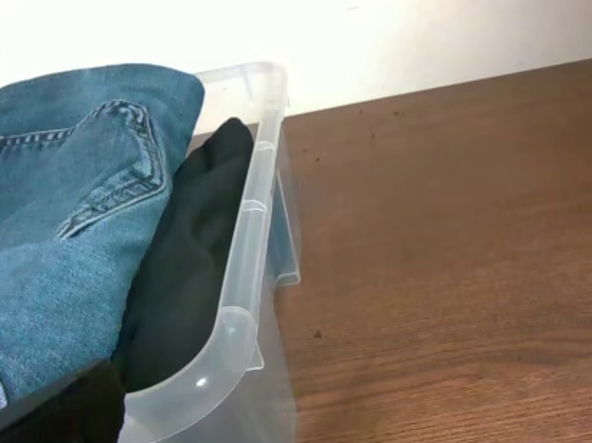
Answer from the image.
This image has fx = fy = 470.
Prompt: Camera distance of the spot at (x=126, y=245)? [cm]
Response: It's 21.5 cm away.

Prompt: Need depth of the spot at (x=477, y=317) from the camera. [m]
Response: 0.280 m or so.

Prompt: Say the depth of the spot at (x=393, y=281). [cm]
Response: The spot at (x=393, y=281) sits about 32.2 cm away.

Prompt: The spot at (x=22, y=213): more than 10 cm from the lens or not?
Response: yes

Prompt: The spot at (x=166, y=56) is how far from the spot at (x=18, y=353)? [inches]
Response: Estimated: 18.2 in.

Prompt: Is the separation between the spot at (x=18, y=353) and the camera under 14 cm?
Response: no

